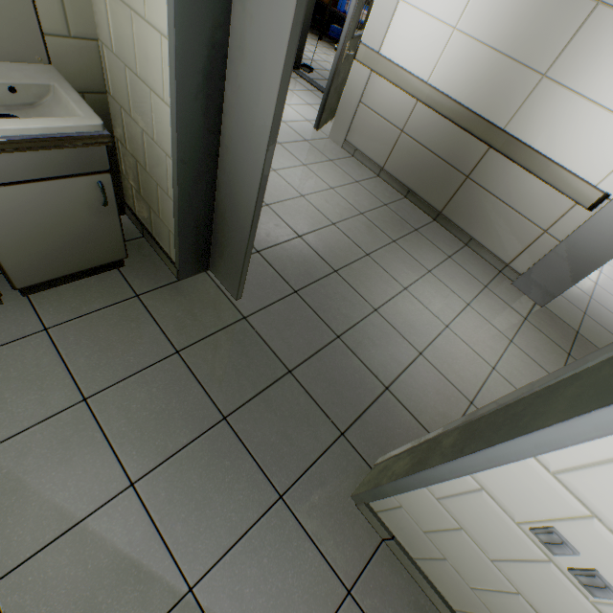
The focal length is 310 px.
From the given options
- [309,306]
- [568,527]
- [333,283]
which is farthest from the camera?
[333,283]

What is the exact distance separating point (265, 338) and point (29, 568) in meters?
1.45

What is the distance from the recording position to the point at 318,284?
8.50 ft

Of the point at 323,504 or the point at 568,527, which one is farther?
the point at 323,504

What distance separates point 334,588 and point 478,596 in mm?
604

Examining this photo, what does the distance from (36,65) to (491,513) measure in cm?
274

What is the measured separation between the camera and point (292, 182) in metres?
3.47

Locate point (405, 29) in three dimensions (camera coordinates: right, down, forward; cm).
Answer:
(109, -304, 336)

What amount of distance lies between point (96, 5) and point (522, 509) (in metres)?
2.74

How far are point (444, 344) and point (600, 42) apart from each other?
2723 mm

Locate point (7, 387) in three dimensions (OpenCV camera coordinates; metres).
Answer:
(-1.47, 0.40, 1.50)

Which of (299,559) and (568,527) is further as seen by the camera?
(299,559)

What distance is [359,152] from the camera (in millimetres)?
4305

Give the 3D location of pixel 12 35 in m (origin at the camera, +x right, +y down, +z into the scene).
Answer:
(-1.35, -1.24, 1.41)

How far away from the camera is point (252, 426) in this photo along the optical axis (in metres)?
1.74

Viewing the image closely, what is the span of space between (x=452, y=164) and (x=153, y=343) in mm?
3647

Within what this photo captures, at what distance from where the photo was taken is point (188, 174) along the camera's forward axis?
5.33 feet

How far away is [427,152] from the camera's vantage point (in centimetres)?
370

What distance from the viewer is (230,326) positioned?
6.86 feet

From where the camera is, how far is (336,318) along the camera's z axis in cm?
242

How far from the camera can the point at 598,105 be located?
8.56 ft

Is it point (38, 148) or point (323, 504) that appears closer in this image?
point (38, 148)

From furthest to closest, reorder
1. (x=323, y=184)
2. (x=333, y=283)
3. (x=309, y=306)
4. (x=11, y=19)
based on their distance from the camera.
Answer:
(x=323, y=184) > (x=333, y=283) > (x=309, y=306) > (x=11, y=19)
